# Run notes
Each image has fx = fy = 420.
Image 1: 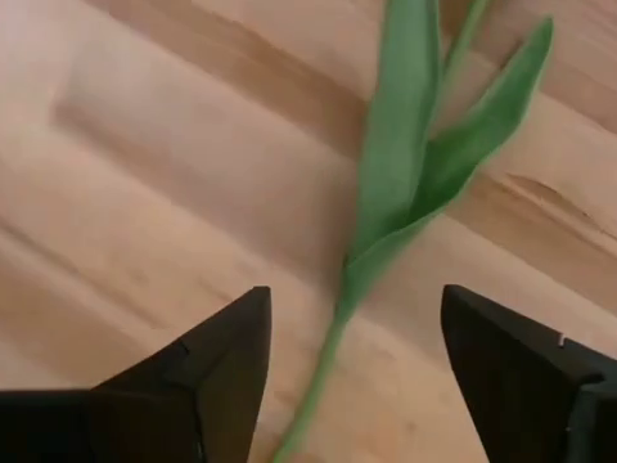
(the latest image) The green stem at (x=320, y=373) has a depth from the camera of 15.0 cm.
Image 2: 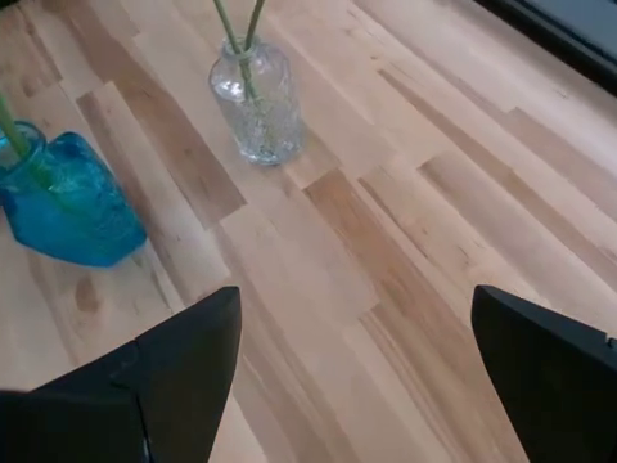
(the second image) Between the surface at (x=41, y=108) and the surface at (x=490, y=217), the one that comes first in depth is the surface at (x=490, y=217).
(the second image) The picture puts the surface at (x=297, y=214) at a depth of 35.9 cm.
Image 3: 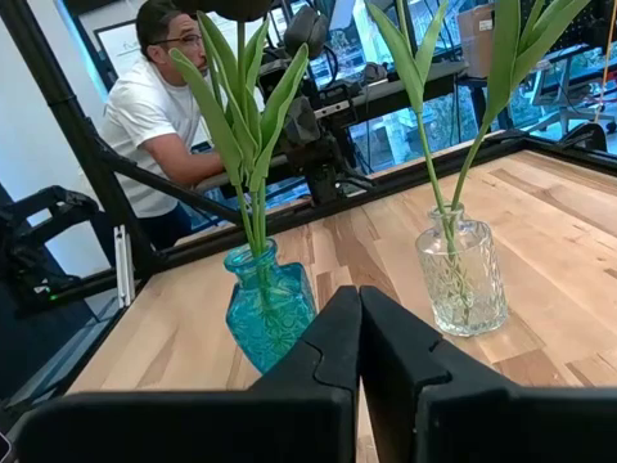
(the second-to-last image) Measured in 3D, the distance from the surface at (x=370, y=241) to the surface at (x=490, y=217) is 9.8 cm.
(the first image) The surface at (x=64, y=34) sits 14.2 cm from the camera.
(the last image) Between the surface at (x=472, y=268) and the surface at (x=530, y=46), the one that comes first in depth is the surface at (x=530, y=46).
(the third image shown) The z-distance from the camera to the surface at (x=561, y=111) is 323.6 cm.
